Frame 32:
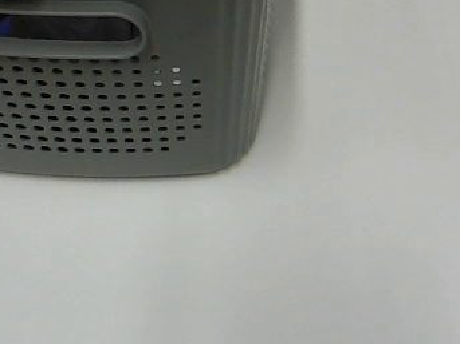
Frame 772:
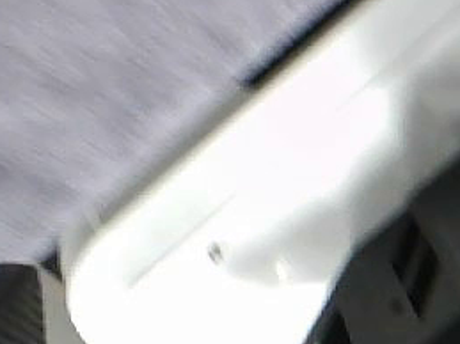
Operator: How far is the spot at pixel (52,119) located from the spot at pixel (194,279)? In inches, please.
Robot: around 12.2 inches
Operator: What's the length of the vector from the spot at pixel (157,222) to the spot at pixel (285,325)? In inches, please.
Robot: around 4.8 inches
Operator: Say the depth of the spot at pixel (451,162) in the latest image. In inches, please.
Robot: around 20.1 inches
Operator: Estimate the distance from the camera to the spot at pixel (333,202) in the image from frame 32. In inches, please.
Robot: around 16.6 inches
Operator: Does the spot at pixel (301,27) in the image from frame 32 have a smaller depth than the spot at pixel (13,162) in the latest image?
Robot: nope
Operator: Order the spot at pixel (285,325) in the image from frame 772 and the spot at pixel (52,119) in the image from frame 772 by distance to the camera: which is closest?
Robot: the spot at pixel (52,119) in the image from frame 772
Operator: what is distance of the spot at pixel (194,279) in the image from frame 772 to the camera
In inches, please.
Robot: around 20.3 inches
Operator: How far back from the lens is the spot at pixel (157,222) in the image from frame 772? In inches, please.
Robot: around 19.1 inches
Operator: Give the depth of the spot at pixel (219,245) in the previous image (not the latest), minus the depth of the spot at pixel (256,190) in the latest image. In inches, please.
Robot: -3.3 inches
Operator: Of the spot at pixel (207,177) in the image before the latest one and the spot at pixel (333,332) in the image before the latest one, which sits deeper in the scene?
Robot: the spot at pixel (207,177) in the image before the latest one
